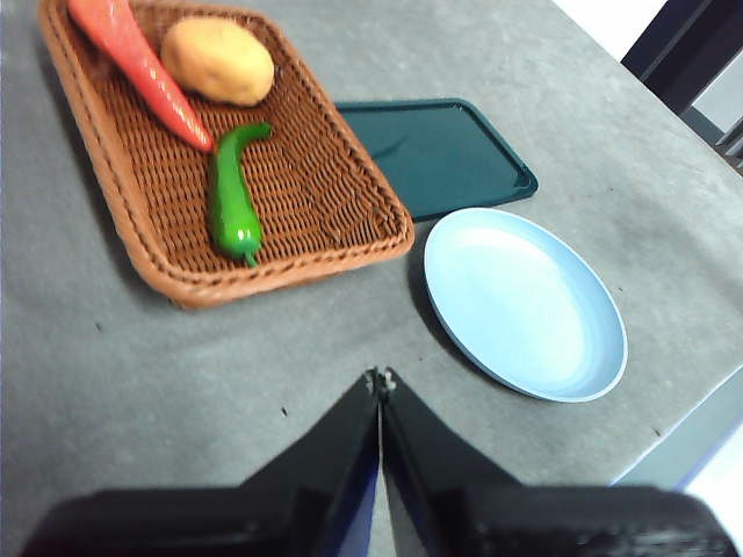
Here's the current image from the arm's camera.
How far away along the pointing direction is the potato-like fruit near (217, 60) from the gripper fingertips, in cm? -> It's 34.3 cm.
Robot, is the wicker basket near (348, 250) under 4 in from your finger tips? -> No.
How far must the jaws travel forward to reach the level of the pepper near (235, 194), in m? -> Roughly 0.255 m ahead of the tips.
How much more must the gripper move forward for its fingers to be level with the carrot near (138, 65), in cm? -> 30.7 cm forward.
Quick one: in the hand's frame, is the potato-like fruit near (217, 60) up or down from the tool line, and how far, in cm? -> Move 8.7 cm up.
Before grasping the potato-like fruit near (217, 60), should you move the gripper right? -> No.
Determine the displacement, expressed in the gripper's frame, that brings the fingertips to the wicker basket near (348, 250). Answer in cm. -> You'd move 2.1 cm left, 3.3 cm down and 22.1 cm forward.
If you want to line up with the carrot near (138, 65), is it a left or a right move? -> Should be left.
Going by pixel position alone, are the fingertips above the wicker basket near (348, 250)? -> No.
